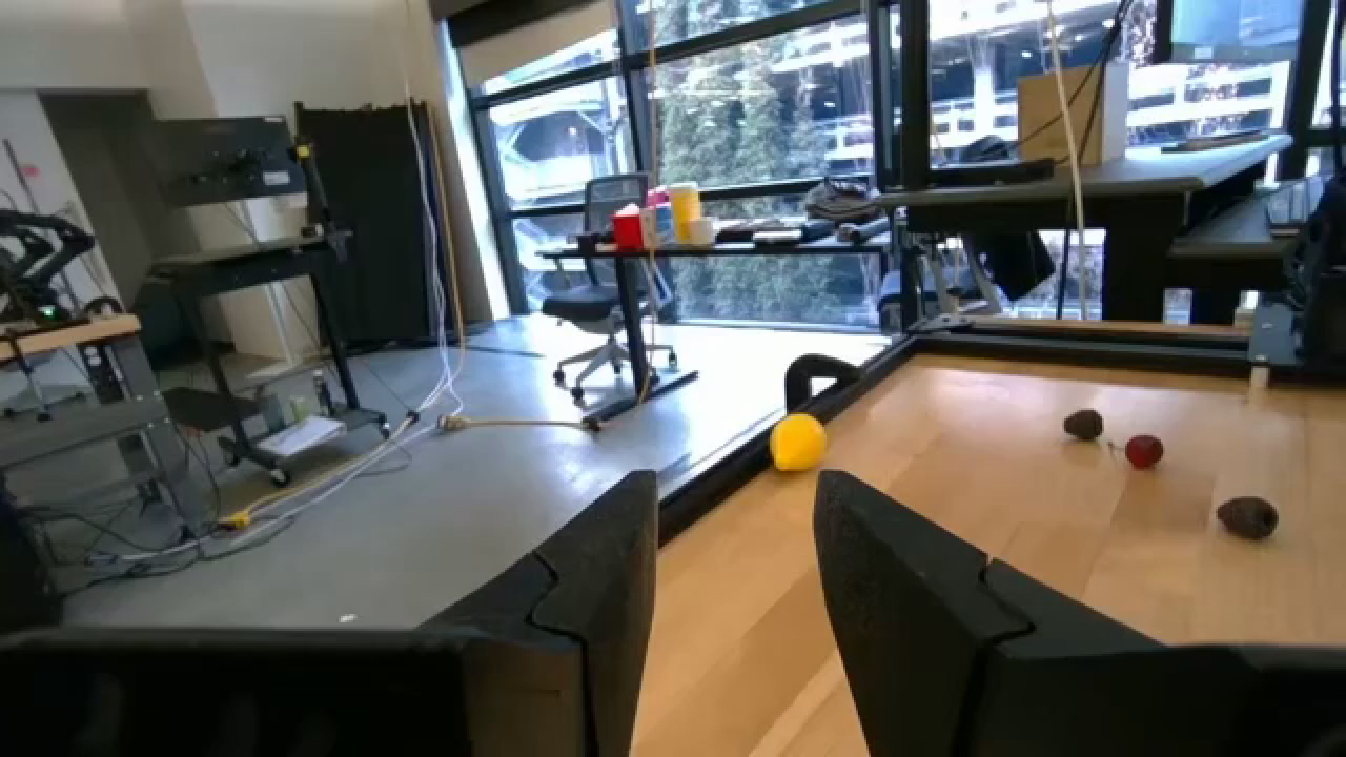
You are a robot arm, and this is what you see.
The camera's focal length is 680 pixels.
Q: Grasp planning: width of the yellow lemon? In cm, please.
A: about 4.2 centimetres
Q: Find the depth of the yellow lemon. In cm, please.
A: about 52.4 centimetres
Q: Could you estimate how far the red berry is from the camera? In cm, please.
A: about 47.5 centimetres
